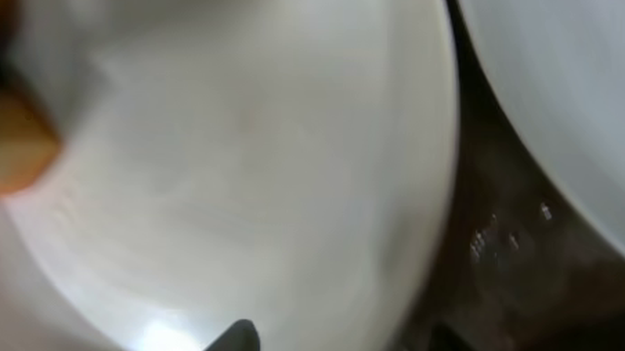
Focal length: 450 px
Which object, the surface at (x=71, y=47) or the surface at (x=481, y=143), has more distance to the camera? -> surface at (x=71, y=47)
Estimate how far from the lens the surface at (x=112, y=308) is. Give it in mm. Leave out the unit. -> 149
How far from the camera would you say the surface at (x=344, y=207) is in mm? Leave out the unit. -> 116
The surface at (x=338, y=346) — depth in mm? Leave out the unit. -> 118
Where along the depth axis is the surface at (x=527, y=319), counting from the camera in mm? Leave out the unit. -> 104
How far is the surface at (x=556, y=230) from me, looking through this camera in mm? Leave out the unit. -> 100
